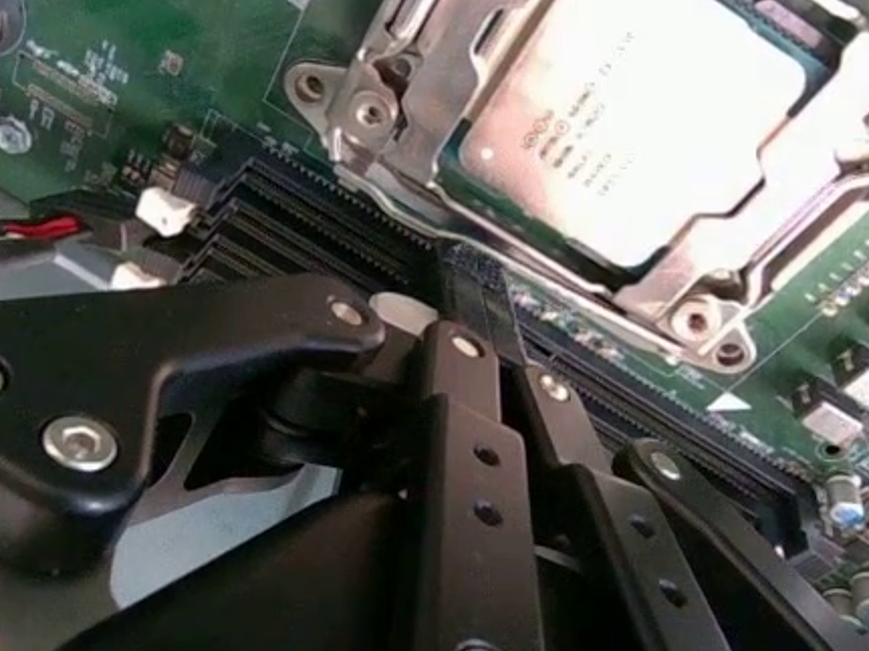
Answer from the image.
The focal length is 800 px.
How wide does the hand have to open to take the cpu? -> 4 cm.
